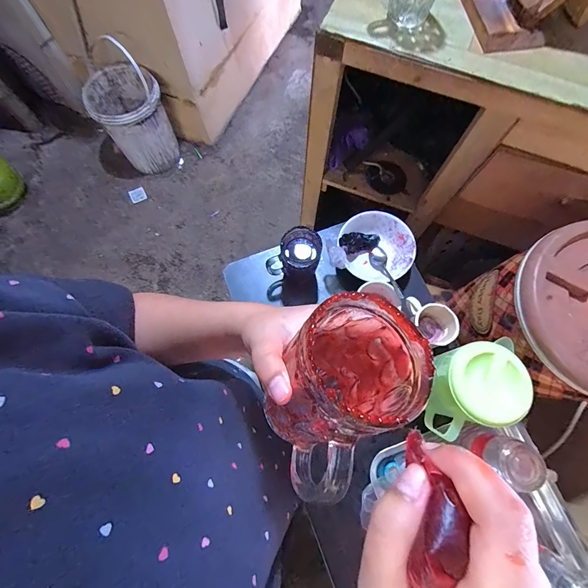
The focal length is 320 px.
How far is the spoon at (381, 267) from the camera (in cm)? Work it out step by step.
Edge pixels: (377, 245), (400, 299)
Physical size parallel to the image plane: about 11.8 cm
Size in the image = sqrt((400 - 377)^2 + (299 - 245)^2) = 59 px
Distance = focal length * physical size / size in the image = 320 * 11.8 / 59 = 64.0 cm
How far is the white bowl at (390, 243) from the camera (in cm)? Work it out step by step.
Edge pixels: (337, 244), (416, 244)
Physical size parallel to the image plane: about 16.7 cm
Size in the image = 416 - 337 = 79 px
Distance = focal length * physical size / size in the image = 320 * 16.7 / 79 = 67.6 cm
